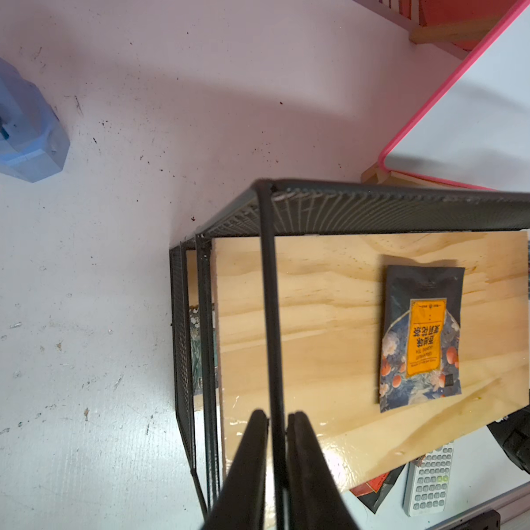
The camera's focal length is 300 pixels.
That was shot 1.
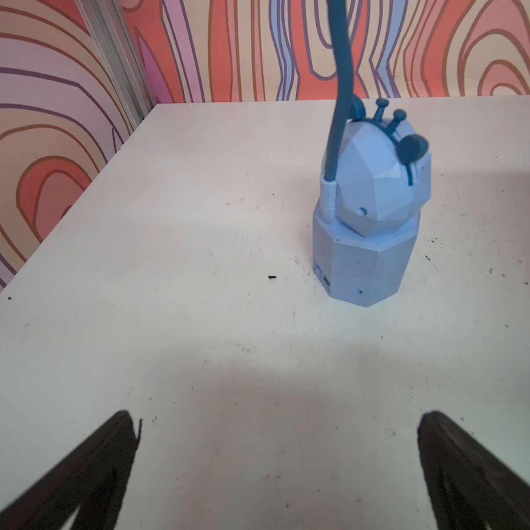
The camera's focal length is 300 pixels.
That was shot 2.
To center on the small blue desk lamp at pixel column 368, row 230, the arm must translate right.
